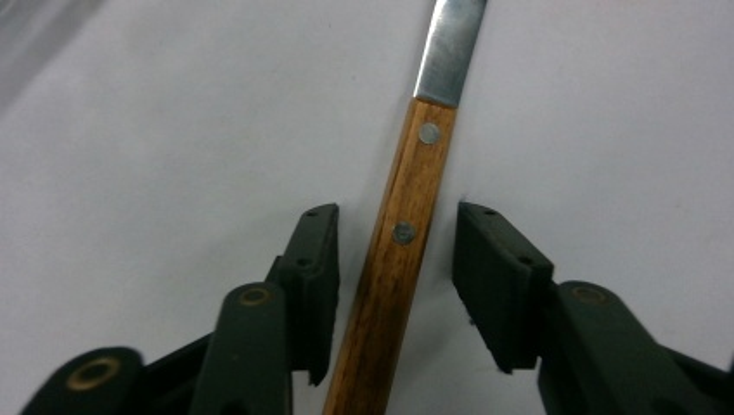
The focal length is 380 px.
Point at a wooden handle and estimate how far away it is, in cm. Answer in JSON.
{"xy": [400, 249], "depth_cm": 10.2}
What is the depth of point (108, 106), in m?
0.111
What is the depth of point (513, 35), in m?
0.110
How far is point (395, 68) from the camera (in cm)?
11.0
